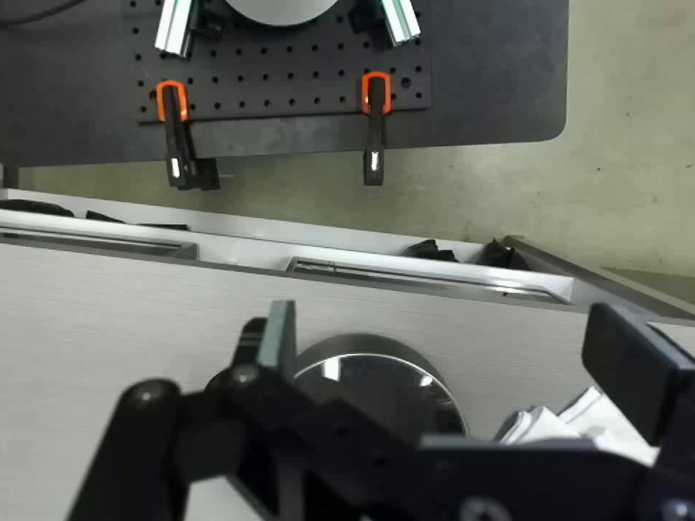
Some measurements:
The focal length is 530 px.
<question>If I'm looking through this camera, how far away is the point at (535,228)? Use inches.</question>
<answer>About 62.3 inches.</answer>
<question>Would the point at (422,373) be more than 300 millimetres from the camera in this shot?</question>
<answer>yes</answer>
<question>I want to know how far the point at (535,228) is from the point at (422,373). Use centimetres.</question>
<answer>Looks like 113.0 centimetres.</answer>
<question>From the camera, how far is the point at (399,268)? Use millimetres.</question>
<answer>Its depth is about 1063 millimetres.</answer>
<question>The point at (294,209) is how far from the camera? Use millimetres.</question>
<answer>The camera is 1589 millimetres from the point at (294,209).</answer>
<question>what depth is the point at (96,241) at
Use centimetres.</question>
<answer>103.6 centimetres or so.</answer>
